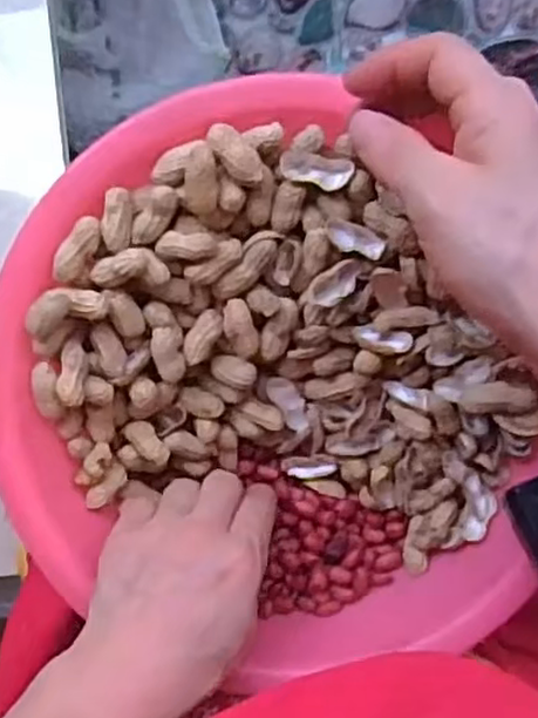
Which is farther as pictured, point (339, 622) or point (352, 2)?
point (352, 2)

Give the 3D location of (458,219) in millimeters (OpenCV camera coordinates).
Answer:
(62, -45, 262)

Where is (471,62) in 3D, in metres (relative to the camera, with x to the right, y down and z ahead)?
(0.068, -0.098, 0.272)

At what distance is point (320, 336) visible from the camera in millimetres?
357

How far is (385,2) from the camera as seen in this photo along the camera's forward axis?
88.9cm

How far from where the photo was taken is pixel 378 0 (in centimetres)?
89.1

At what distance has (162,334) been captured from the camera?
0.360 m

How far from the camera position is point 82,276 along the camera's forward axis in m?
0.353

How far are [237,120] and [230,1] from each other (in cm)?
64.0

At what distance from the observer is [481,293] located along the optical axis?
26.1 centimetres

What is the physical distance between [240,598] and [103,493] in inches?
3.84

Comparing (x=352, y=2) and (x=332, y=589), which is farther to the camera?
(x=352, y=2)

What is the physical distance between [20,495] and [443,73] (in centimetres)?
24.6

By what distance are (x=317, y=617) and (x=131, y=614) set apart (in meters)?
0.108

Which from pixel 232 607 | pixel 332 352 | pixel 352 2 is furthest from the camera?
pixel 352 2

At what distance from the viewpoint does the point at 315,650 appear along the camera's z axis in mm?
360

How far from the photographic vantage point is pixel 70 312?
346 millimetres

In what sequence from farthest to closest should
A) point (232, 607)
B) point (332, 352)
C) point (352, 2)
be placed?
point (352, 2) > point (332, 352) > point (232, 607)

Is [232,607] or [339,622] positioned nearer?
[232,607]

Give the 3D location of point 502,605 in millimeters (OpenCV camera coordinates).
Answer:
(104, 110, 343)

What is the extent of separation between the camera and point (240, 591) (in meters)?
0.322

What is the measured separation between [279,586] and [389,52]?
0.820 feet

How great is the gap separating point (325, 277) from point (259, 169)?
0.175 ft
